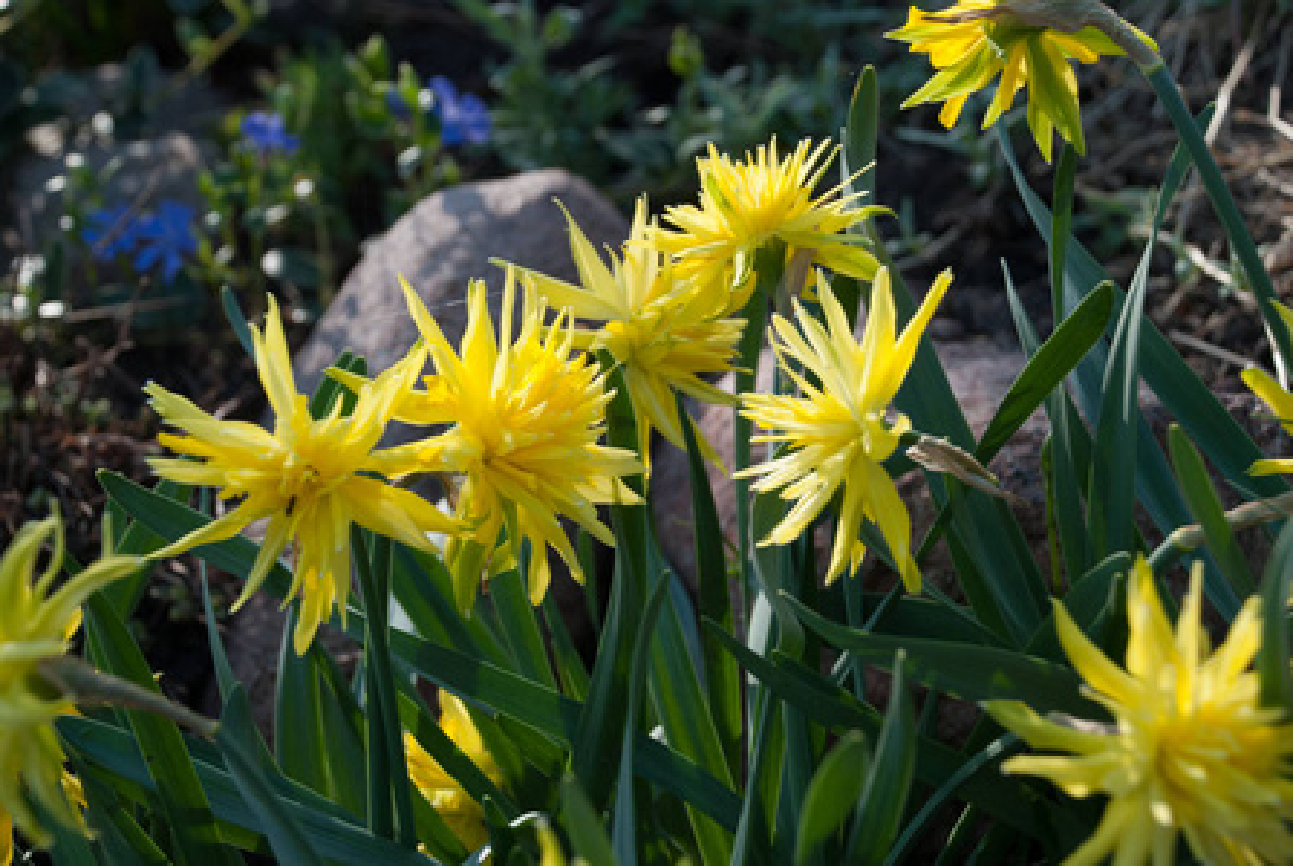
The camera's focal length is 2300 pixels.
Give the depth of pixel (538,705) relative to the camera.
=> about 43.7 cm
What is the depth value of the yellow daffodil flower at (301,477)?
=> about 37.1 cm
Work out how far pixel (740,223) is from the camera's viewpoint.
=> about 42.5 cm
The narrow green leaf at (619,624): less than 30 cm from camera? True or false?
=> false
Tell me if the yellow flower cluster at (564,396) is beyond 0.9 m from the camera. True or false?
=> false
